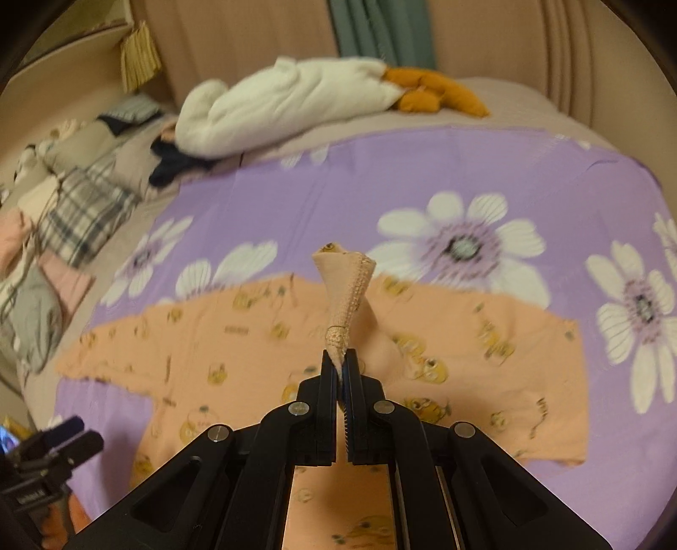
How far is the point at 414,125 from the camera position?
1.369 ft

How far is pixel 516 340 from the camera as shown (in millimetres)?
189

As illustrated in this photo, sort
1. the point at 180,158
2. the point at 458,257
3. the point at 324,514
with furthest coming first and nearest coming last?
the point at 180,158 > the point at 458,257 > the point at 324,514

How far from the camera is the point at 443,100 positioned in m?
0.495

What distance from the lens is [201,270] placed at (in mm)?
359

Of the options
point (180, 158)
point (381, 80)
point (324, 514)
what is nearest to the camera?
point (324, 514)

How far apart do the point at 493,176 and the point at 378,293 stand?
306mm

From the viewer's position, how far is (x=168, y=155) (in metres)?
0.541

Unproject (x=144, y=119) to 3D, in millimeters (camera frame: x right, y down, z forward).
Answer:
(-966, -858, 822)

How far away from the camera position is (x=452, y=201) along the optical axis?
0.345m

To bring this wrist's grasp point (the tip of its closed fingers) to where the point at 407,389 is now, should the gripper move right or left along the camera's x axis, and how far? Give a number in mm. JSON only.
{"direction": "right", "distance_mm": 54}

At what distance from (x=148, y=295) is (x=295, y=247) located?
0.265m

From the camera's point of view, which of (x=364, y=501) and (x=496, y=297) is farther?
(x=496, y=297)

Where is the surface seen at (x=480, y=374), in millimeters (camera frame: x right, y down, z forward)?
(116, 67, 182)

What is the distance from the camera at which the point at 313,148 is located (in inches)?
19.01

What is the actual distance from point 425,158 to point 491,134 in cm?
14.5

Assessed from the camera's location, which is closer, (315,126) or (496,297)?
(496,297)

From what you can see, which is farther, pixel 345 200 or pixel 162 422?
pixel 345 200

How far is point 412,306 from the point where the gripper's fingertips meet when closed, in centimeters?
13.5

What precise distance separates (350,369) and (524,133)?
531mm

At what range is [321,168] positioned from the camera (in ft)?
1.562

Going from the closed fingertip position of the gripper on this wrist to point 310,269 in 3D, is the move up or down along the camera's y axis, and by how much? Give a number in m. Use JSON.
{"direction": "up", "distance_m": 0.063}

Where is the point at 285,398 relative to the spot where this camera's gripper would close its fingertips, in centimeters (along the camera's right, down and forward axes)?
(-4.5, 5.5, 8.0)

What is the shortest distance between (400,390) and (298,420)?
14.1 centimetres

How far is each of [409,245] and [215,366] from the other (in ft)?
0.850

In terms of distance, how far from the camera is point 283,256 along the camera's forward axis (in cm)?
33.8

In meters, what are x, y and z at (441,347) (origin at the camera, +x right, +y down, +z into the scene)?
(0.089, 0.048, 0.208)
